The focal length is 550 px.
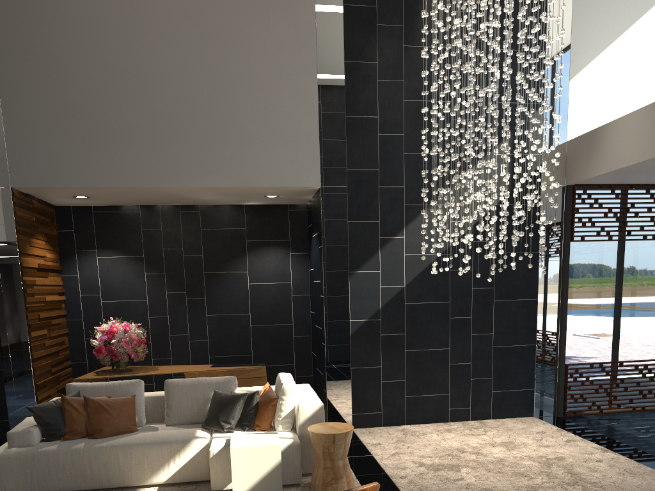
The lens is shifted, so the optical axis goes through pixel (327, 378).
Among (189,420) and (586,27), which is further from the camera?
(586,27)

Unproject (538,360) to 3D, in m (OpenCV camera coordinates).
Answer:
(2.62, -0.21, 6.85)

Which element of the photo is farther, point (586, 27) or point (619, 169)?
point (586, 27)

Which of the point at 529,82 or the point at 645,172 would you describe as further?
the point at 529,82

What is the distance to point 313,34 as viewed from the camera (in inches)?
231

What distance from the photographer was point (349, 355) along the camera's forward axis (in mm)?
6470

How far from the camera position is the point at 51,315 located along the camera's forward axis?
6.58 meters

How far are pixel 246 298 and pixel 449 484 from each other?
13.2 ft

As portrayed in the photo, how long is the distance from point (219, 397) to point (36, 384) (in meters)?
2.31

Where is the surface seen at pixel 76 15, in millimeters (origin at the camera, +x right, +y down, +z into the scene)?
(-2503, -3620, 5499)

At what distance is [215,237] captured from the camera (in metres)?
7.27

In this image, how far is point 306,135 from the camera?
6.01 m

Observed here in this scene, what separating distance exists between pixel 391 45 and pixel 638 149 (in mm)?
2785

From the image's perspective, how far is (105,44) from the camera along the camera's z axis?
5.58 m

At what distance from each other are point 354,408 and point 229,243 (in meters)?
2.78

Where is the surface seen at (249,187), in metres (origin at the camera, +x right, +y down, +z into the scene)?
(-0.86, -2.09, 6.02)

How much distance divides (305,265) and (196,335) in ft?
5.76

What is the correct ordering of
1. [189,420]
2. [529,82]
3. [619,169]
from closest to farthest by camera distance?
[189,420] < [619,169] < [529,82]

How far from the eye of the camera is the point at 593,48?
634cm

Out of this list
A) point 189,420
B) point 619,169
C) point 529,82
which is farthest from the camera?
point 529,82

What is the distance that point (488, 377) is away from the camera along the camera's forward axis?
678 cm

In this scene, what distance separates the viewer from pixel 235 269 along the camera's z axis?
290 inches

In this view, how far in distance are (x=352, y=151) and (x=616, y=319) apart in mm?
3849
